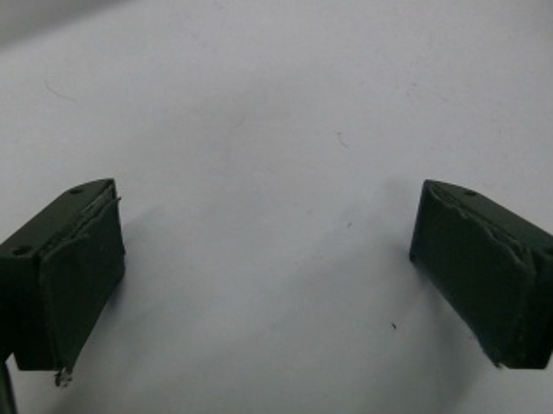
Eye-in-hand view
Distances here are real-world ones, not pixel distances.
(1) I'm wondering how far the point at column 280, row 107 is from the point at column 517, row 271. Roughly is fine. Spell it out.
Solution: Eighty-five millimetres
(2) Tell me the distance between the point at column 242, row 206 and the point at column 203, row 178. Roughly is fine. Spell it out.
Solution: Fifteen millimetres
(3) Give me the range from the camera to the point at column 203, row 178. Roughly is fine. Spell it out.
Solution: One hundred fourteen millimetres
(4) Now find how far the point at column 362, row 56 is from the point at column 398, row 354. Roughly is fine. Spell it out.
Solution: One hundred four millimetres
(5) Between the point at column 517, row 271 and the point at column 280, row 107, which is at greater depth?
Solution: The point at column 280, row 107
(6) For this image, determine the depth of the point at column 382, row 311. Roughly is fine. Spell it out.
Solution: One hundred two millimetres
